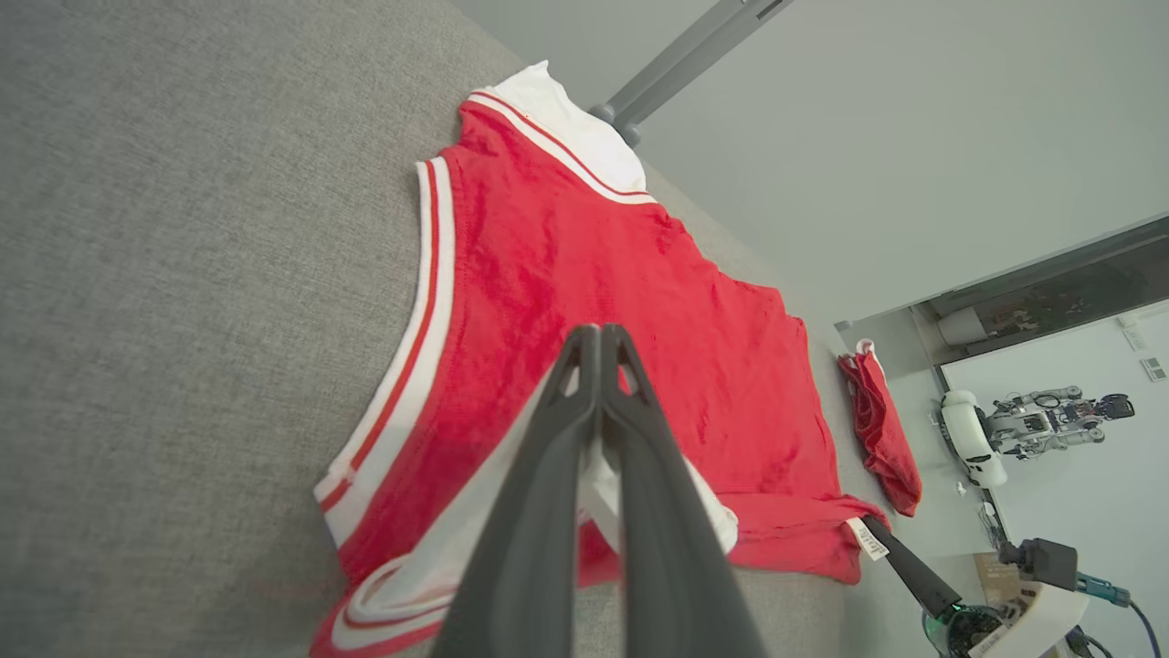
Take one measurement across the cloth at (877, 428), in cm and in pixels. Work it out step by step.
Physical size ~ 20.0 cm
Edges: (852, 354), (908, 516)
Size in the image = sqrt((908 - 852)**2 + (516 - 354)**2) = 171 px
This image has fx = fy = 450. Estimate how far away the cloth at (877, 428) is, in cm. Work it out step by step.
Depth = focal length * physical size / size in the image = 450 * 20.0 / 171 = 52.6 cm
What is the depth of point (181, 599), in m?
0.11
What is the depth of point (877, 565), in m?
0.44
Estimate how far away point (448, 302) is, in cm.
19.0
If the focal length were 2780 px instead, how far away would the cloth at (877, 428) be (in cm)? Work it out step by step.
Depth = focal length * physical size / size in the image = 2780 * 20.0 / 171 = 325.1 cm
